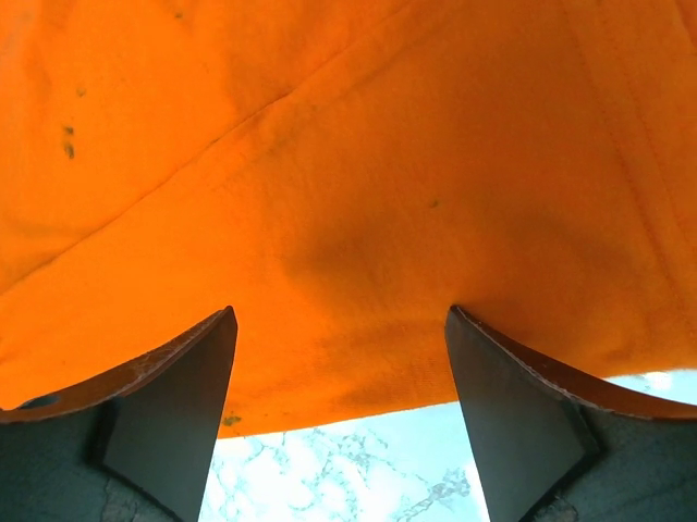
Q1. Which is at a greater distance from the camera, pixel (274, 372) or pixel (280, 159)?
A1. Pixel (274, 372) is the farther one.

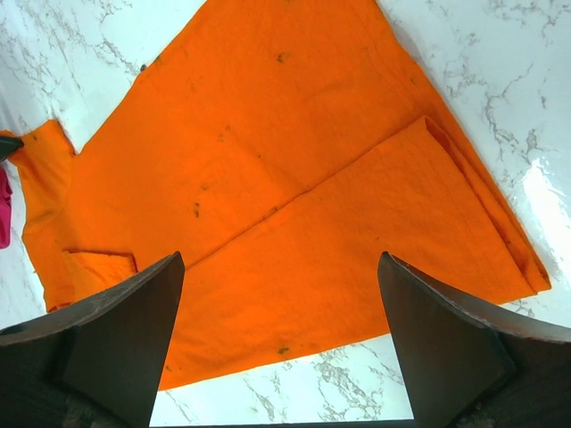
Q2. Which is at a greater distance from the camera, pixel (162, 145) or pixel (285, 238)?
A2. Pixel (162, 145) is the farther one.

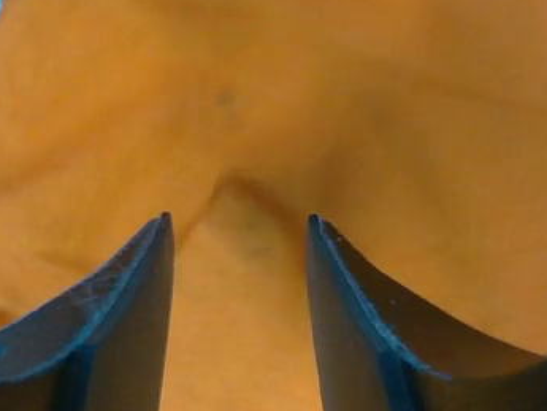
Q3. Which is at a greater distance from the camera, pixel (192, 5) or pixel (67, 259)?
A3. Pixel (67, 259) is the farther one.

